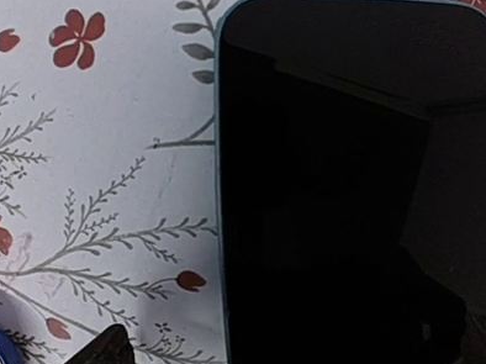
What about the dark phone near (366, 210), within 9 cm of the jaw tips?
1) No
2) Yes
2

